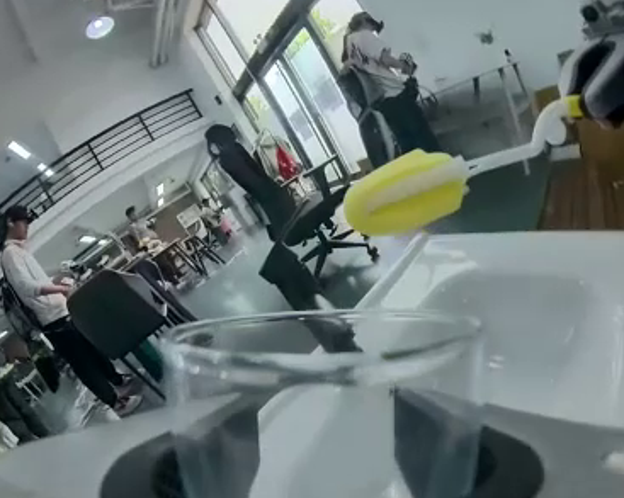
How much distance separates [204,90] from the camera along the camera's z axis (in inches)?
190.92

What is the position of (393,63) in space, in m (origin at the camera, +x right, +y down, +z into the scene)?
(0.531, -1.253, 1.484)

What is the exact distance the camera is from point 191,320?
211.7cm

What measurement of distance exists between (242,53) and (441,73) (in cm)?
349.9

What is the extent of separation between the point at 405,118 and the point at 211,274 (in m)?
3.156

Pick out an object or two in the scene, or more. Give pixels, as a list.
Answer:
- cup (322, 452)

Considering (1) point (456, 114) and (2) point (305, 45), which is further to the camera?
(2) point (305, 45)

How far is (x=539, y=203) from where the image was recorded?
1234 mm

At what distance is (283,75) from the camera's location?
3.631 meters

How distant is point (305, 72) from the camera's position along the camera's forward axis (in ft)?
11.115

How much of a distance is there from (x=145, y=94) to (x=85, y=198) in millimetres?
2578

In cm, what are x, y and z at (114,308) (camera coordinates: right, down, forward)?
(-99.0, 28.3, 109.2)

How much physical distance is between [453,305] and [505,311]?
0.252 feet

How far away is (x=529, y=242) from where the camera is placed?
0.320m

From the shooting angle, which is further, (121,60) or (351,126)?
(121,60)

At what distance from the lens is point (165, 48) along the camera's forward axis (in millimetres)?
4443

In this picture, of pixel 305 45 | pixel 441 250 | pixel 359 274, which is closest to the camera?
pixel 441 250

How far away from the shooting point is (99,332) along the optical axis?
1059mm
